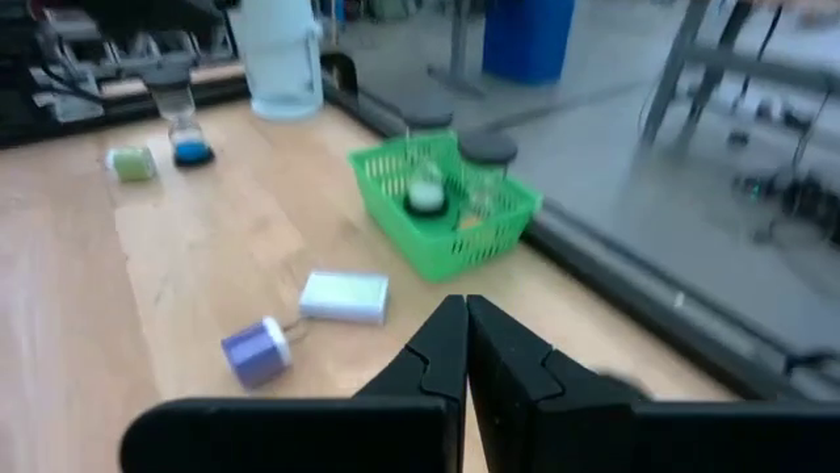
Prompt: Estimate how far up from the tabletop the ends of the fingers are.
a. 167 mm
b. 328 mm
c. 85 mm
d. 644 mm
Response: a.

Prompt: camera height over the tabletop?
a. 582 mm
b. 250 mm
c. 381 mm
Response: b.

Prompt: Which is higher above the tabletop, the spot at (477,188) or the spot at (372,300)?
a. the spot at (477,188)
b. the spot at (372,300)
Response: a.

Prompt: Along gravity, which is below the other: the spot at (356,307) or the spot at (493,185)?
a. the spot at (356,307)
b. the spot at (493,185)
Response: a.

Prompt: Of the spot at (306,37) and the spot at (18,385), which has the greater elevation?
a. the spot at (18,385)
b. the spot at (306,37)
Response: b.

